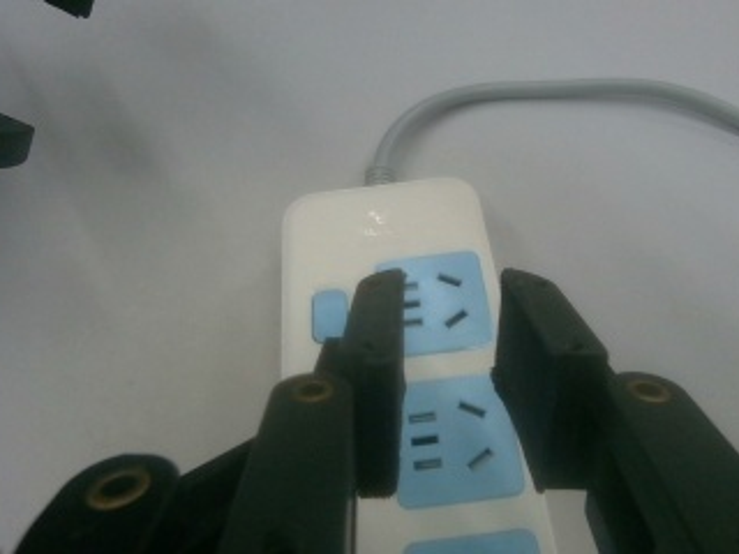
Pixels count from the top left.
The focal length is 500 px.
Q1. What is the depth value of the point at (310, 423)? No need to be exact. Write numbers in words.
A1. Seven centimetres

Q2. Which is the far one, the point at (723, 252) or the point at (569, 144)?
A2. The point at (569, 144)

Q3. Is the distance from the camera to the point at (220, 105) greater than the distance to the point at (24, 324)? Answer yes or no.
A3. Yes

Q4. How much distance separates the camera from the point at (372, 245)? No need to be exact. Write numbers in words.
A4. Seventeen centimetres

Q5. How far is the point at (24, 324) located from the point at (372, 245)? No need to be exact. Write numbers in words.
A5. Fourteen centimetres

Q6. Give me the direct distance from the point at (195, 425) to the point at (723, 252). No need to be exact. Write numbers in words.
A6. Twenty-one centimetres

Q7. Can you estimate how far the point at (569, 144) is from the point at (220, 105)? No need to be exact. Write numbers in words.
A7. Seventeen centimetres

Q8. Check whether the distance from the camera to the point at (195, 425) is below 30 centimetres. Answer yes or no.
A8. Yes

